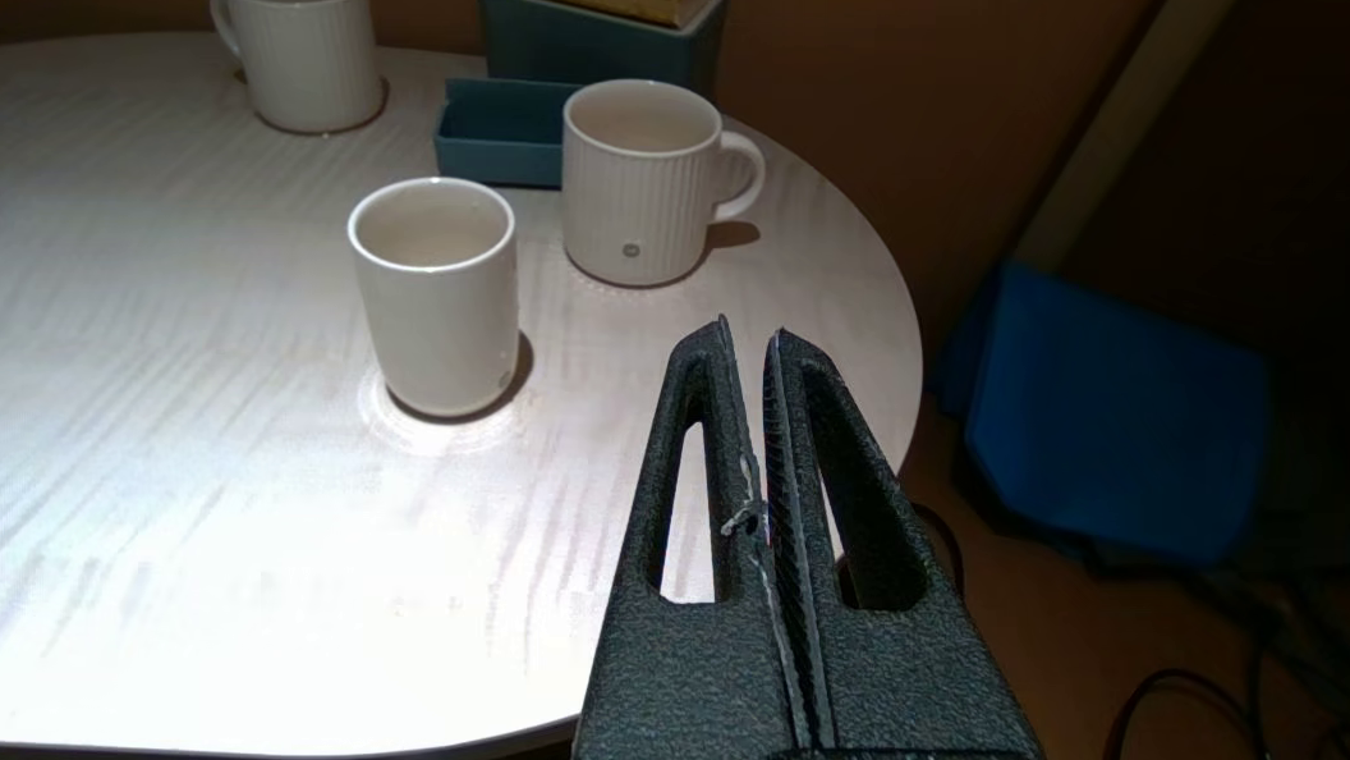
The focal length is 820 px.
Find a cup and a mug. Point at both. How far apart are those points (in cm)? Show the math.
Cup: at (670, 159), depth ≈ 43.6 cm
Mug: at (431, 225), depth ≈ 39.4 cm
Offset across the image ≈ 12.2 cm
Depth offset = 43.6 − 39.4 = 4.2 cm
Distance = √(offset across the image² + depth offset²) = √(12.2² + 4.2²) = 12.9 cm
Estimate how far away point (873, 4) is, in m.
0.68
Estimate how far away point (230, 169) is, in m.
0.56
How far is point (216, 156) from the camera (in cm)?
56.7
